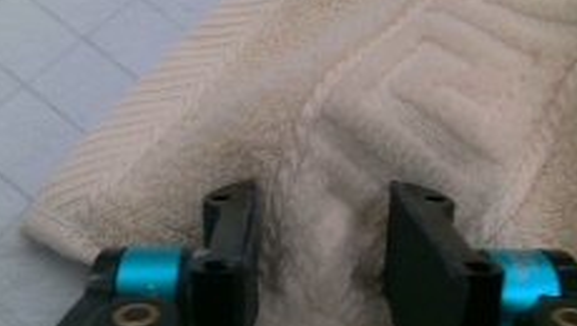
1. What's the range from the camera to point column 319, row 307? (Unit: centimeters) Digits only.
9.9
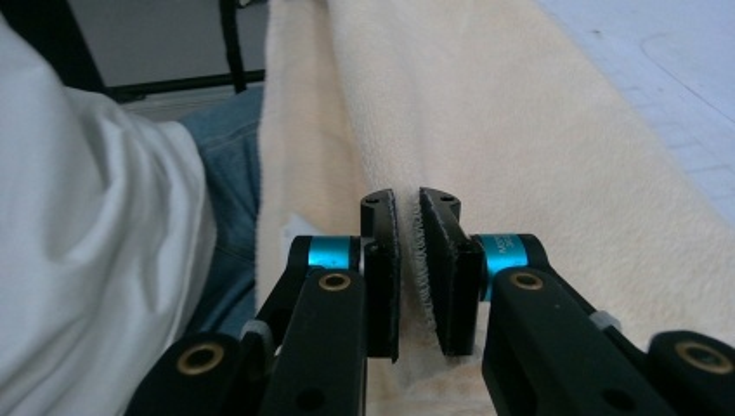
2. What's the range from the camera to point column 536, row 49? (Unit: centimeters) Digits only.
26.1
